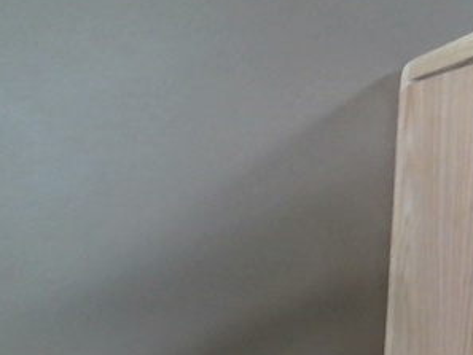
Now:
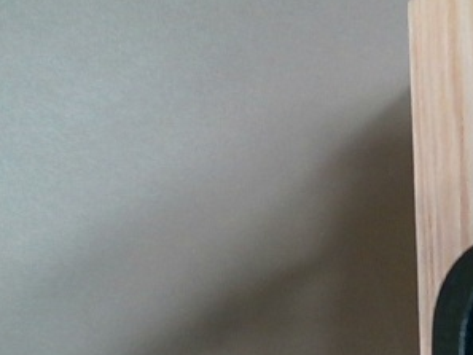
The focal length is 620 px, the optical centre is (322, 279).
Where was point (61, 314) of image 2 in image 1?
[64, 231]
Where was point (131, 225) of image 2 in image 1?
[126, 170]
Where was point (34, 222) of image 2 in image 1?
[53, 157]
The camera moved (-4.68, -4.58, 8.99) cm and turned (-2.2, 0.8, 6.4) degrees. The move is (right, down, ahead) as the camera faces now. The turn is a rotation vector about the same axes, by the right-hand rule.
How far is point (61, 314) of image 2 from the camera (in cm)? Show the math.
Match in image 1: (64, 231)
Lens distortion: small
Without the rotation = (64, 231) rotated by (2.2, -0.8, -6.4) degrees = (48, 237)
Parallax in y = 237 − 314 = -77 px
Pixels from centre = 237 − 279 = -42 px
Depth = (focal length × move down − pixels from centre × move ahead) / parallax = (620 × (-4.58) − (-42) × 8.99) / (-77) = (-2839.6 − (-377.58)) / (-77) = -2462.02 / (-77) = 32.0 cm
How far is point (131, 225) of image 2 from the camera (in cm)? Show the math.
Match in image 1: (126, 170)
Lens distortion: small
Without the rotation = (126, 170) rotated by (2.2, -0.8, -6.4) degrees = (103, 168)
Parallax in y = 168 − 225 = -57 px
Pixels from centre = 168 − 279 = -111 px
Depth = (focal length × move down − pixels from centre × move ahead) / parallax = (620 × (-4.58) − (-111) × 8.99) / (-57) = (-2839.6 − (-997.89)) / (-57) = -1841.71 / (-57) = 32.3 cm
